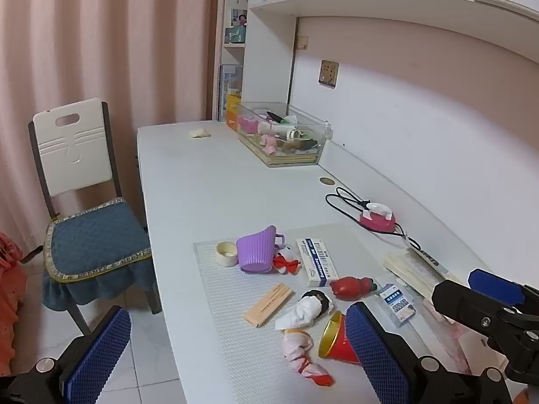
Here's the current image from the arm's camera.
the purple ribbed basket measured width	60 mm.
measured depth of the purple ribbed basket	432 mm.
